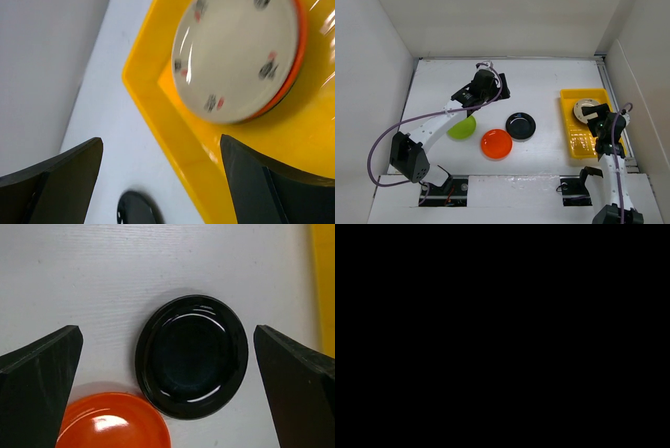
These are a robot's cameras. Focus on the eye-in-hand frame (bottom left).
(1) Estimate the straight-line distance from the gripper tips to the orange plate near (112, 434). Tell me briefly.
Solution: I'd put it at 22.7 cm.
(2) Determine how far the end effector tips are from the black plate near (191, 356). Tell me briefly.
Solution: That's about 21.8 cm.
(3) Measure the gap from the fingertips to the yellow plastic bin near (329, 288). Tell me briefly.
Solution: The yellow plastic bin near (329, 288) is 35.8 cm away.
